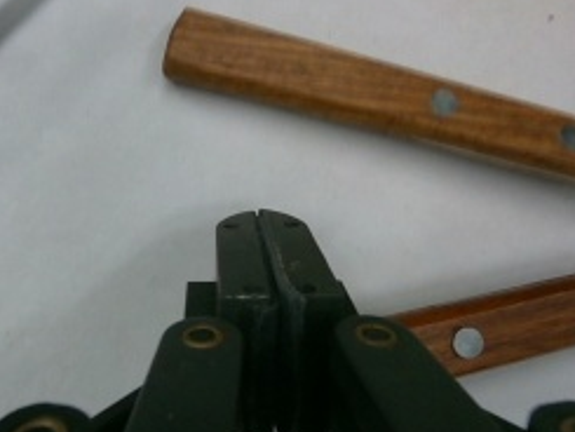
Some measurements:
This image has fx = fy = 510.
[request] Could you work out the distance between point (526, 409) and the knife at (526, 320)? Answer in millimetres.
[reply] The direct distance between point (526, 409) and the knife at (526, 320) works out to 22 millimetres.
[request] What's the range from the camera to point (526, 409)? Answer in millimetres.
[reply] The depth of point (526, 409) is 115 millimetres.
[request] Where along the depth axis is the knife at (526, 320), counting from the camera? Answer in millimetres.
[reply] The camera sees the knife at (526, 320) at a depth of 108 millimetres.
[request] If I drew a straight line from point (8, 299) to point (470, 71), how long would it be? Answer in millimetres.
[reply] The direct distance between point (8, 299) and point (470, 71) works out to 120 millimetres.
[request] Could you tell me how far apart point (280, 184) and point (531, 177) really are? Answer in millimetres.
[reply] The segment joining point (280, 184) and point (531, 177) has a length of 58 millimetres.
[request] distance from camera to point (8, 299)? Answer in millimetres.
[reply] From where the picture was taken, point (8, 299) is about 104 millimetres away.
